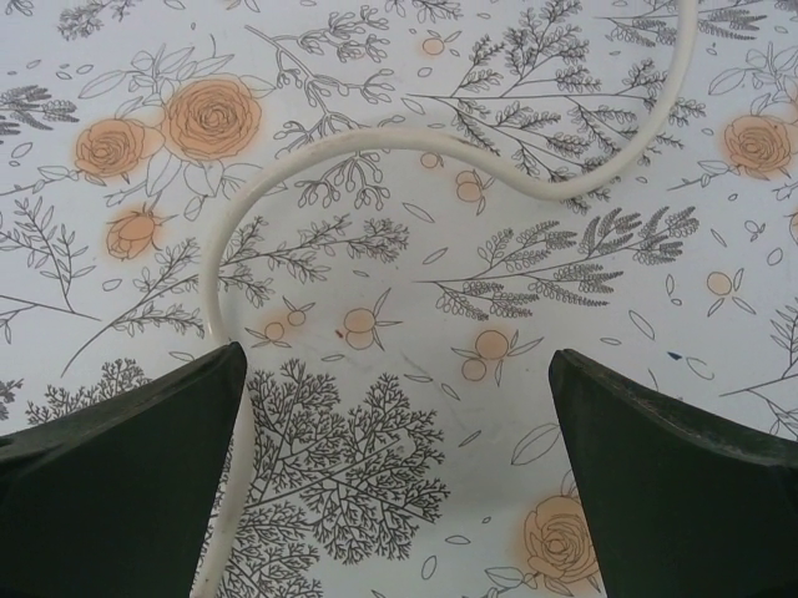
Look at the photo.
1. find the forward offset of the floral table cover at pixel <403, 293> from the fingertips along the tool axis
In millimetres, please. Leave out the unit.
35
